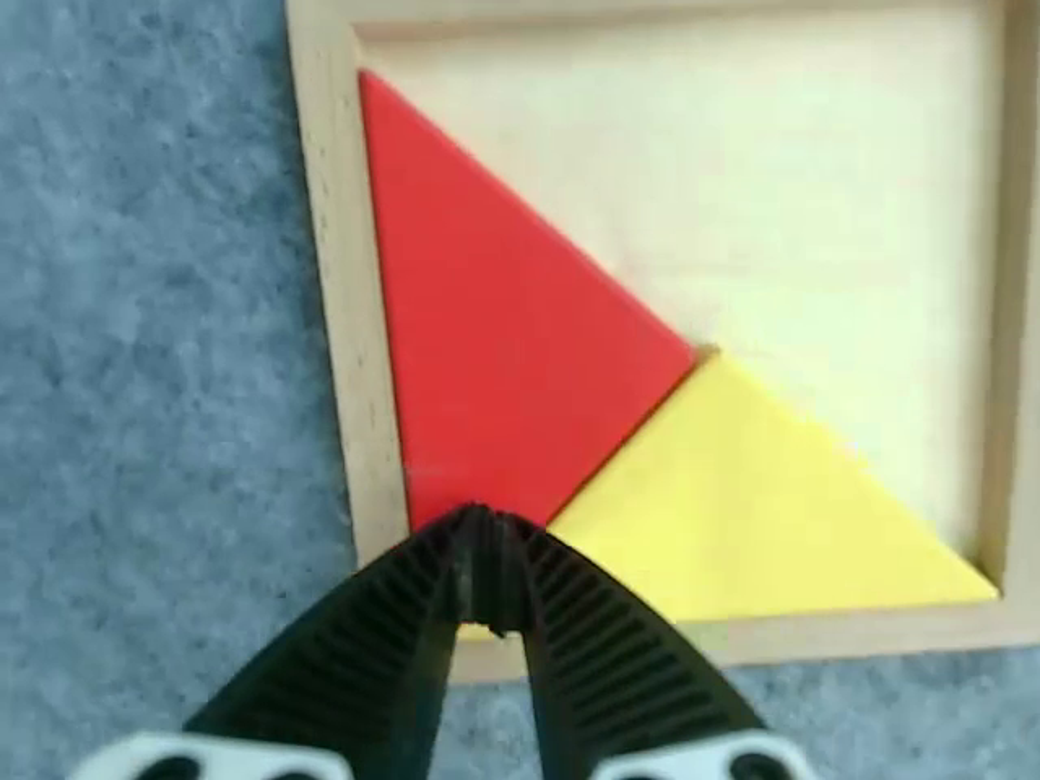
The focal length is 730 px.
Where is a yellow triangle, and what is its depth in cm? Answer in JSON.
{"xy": [758, 514], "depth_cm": 12.2}
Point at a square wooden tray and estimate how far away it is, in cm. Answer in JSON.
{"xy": [333, 291], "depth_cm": 11.4}
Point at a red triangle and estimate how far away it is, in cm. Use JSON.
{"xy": [496, 340], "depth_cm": 11.5}
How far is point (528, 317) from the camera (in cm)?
11.4
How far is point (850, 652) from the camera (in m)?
0.130
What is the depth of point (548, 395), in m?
0.117
